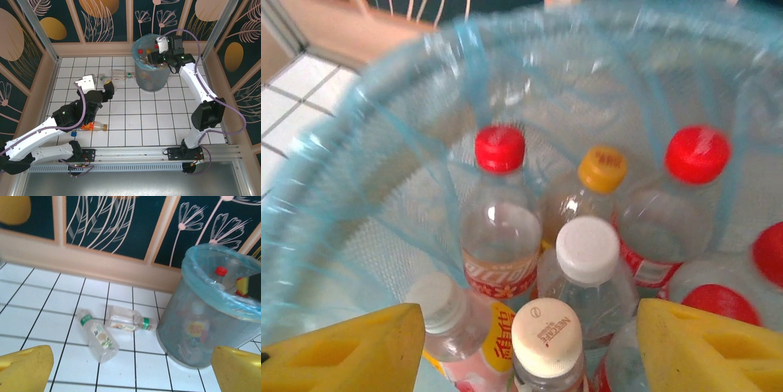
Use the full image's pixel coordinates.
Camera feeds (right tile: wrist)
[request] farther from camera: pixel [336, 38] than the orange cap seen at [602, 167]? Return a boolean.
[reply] true
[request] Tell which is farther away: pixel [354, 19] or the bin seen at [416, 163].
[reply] pixel [354, 19]
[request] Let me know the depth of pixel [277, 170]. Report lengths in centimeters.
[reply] 13cm
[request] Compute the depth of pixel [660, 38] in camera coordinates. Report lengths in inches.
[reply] 7in
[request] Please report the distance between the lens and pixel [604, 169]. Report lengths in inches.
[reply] 9in
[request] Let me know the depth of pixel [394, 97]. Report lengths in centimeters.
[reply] 15cm
